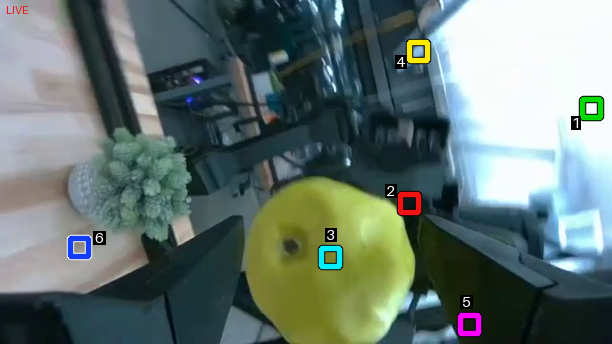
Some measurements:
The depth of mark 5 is 0.080 meters.
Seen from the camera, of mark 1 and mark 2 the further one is mark 1.
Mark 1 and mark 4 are 1.970 meters apart.
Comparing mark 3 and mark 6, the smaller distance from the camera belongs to mark 3.
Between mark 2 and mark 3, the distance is 0.125 meters.
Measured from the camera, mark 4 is 3.584 meters away.
